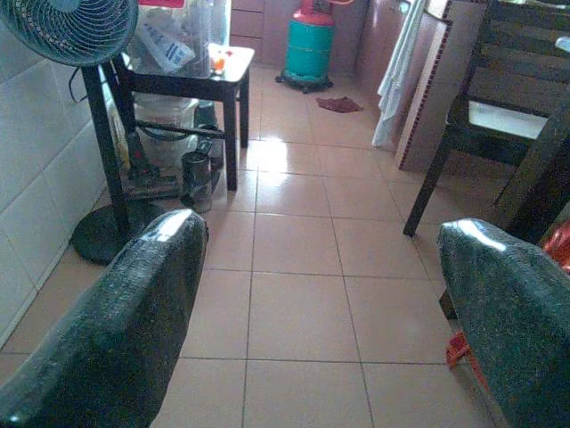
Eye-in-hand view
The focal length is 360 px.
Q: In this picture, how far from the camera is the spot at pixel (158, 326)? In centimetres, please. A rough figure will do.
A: Depth: 7 centimetres.
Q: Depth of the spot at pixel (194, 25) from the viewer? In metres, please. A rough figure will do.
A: I'd estimate 0.99 metres.
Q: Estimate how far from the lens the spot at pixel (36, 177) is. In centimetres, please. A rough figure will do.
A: It's 87 centimetres away.
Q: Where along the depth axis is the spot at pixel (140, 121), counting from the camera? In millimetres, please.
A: Roughly 1189 millimetres.
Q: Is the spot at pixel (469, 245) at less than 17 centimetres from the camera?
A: Yes
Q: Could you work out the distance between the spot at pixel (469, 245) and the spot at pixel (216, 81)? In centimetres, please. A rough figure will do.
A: Around 109 centimetres.
